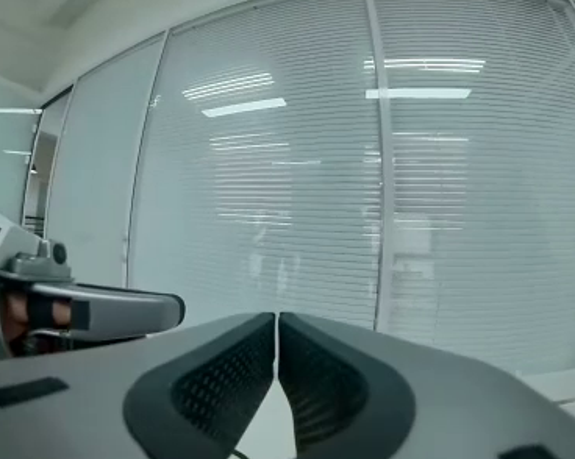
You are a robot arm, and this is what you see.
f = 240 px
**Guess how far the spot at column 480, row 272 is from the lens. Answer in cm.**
59.0 cm

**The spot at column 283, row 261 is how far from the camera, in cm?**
78.4 cm

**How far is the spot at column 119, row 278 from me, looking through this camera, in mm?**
1002 mm

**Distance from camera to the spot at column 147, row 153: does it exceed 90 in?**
Nope

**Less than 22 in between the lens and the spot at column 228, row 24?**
Nope

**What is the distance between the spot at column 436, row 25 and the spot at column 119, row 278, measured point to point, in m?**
1.767 m

